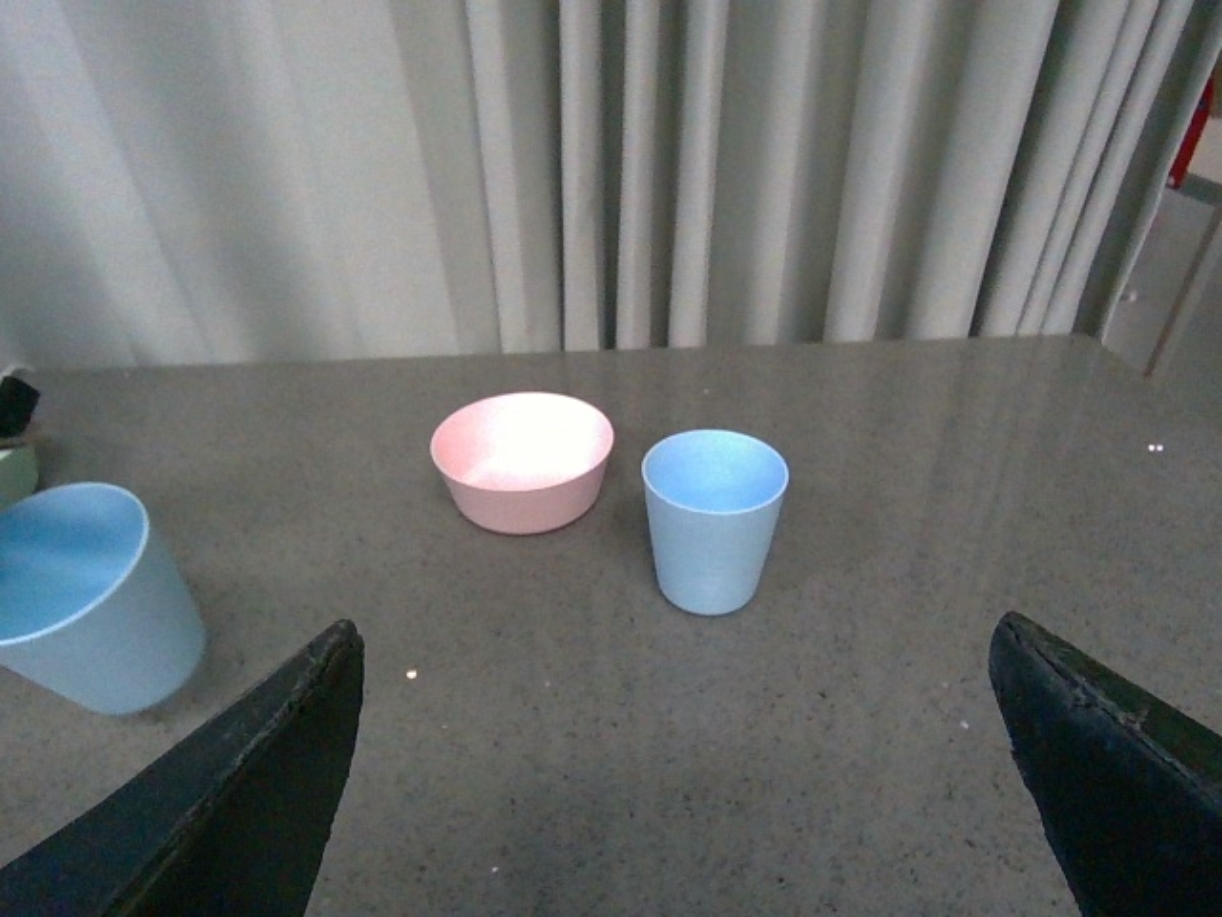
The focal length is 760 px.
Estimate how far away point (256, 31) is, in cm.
58.0
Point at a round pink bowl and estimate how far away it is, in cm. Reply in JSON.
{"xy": [520, 457], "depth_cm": 56.0}
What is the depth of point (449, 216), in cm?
66.3
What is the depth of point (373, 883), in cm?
30.5
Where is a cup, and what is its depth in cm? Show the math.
Position in the image: (715, 482)
Edges: (715, 430), (715, 614)
Apparent size = 614 - 430 = 184 px
Physical size ≈ 10.4 cm
Distance = focal length × physical size / apparent size = 760 × 10.4 / 184 = 43.0 cm
